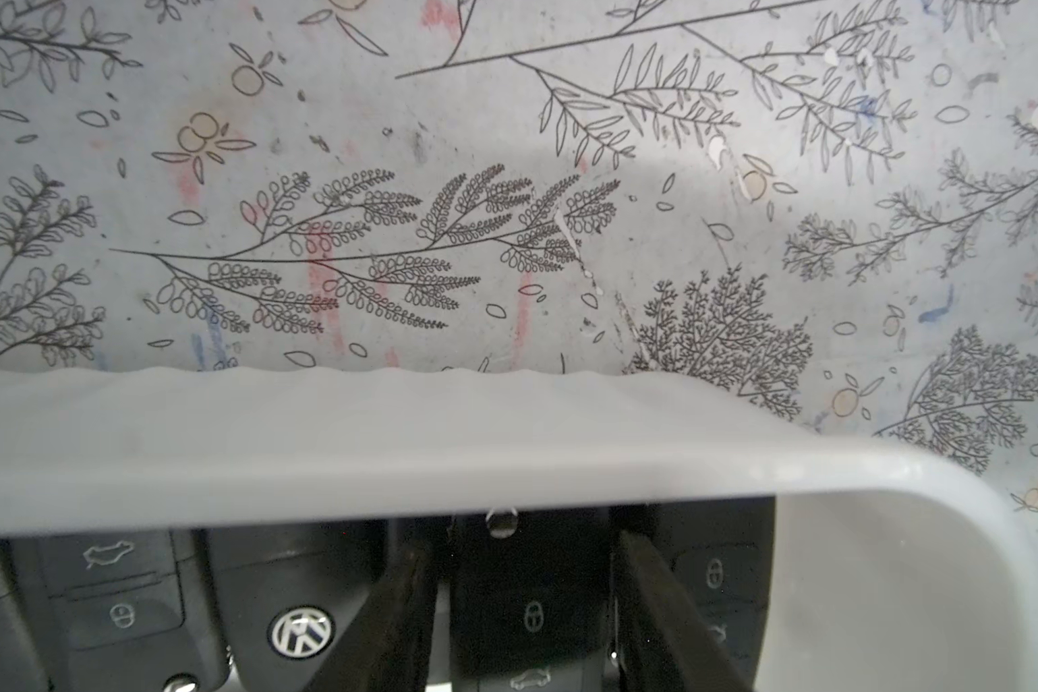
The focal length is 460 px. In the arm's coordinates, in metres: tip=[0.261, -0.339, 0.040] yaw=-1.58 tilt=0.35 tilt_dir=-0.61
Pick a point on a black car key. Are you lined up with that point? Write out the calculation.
Black car key: pixel (530, 614)
Going straight down, the gripper lands at: (519, 557)
Error right in the image: about 0.000 m
Error up in the image: about -0.006 m
Image right, in the arm's axes = (cos(yaw), sin(yaw)) = (cos(-1.58), sin(-1.58)) = (-0.009, -1.000)
Image up, in the arm's axes = (-sin(yaw), cos(yaw)) = (1.000, -0.009)
Move = error right * image right + error up * image up = 0.000 * (-0.009, -1.000) + (-0.006) * (1.000, -0.009) = (-0.006, 0.000) m
Goal = tip + move = (0.261, -0.339) + (-0.006, 0.000) = (0.255, -0.339) m
Length of the move = sqrt((-0.006)^2 + 0.000^2) = 0.006 m
Lined up (within 0.02 m)? 0.006 < 0.02, so yes
